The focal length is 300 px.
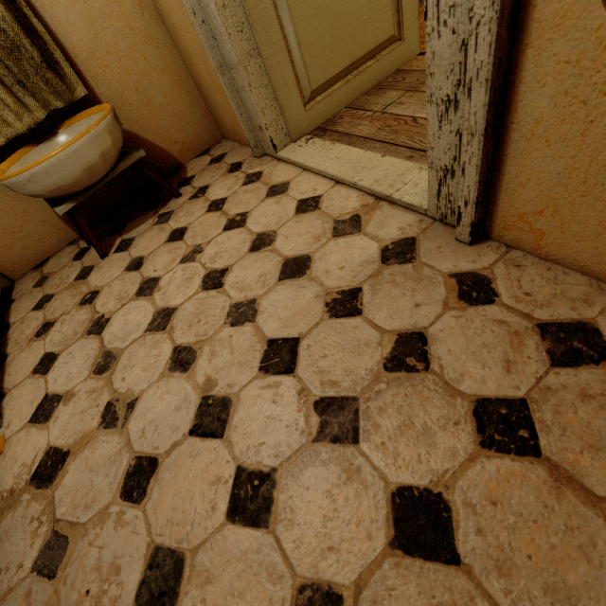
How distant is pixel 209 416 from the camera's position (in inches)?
37.5

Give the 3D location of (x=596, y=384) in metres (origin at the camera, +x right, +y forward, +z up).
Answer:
(0.65, 0.68, -0.18)

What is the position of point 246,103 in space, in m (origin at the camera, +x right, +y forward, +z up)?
(-0.32, 1.70, 1.12)

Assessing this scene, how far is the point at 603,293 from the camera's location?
30.9 inches

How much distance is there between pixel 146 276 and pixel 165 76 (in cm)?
144

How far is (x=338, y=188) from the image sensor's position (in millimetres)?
1458

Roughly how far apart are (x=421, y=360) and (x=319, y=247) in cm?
62

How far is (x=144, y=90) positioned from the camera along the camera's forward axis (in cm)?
198

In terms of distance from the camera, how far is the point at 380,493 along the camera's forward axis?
689mm

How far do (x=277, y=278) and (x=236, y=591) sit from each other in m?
0.92

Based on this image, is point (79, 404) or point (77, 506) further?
point (79, 404)

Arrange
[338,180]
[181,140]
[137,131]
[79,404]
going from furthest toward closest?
[181,140], [137,131], [338,180], [79,404]

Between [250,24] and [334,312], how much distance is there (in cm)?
145

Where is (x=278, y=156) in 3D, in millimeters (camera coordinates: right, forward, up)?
(-146, 1830, 884)

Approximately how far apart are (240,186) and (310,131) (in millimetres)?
548

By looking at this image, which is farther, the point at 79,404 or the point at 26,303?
the point at 26,303

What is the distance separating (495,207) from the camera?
0.91 meters

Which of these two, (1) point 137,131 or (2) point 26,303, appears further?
(1) point 137,131

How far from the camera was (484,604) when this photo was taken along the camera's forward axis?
21.3 inches

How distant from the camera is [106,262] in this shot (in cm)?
180

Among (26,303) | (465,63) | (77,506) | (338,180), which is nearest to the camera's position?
(465,63)

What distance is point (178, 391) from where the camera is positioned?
105 centimetres

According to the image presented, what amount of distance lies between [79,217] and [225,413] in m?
1.48
